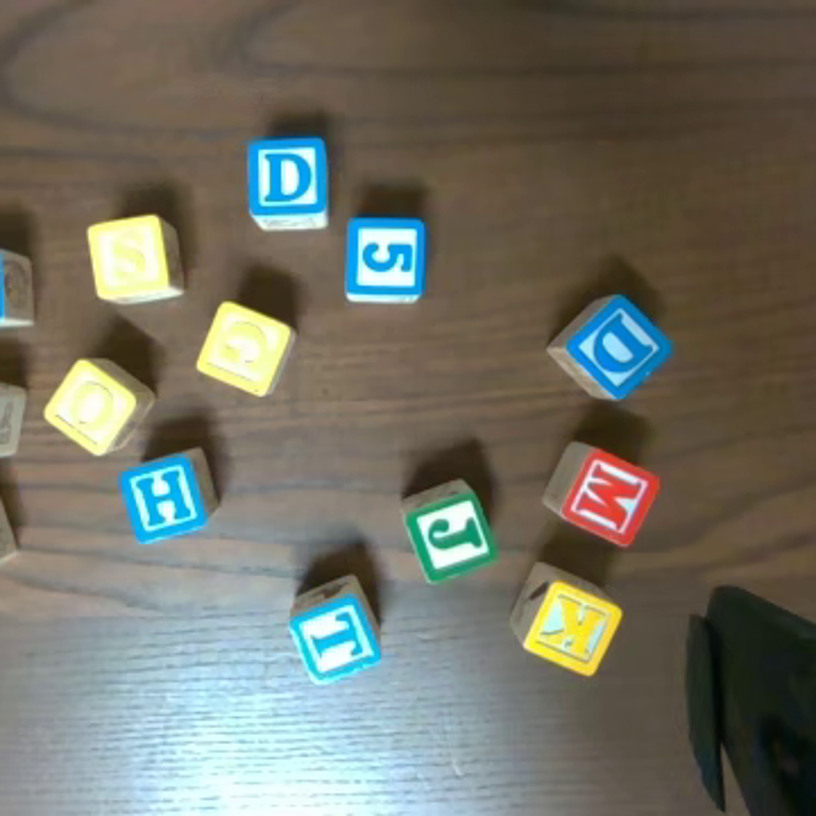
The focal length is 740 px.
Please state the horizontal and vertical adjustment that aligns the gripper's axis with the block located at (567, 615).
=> Right 10.4cm, then down 12.4cm
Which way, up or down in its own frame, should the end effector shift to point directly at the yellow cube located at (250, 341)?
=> Down
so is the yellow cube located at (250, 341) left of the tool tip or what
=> Yes
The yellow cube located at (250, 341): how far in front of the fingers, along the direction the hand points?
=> 20.6cm
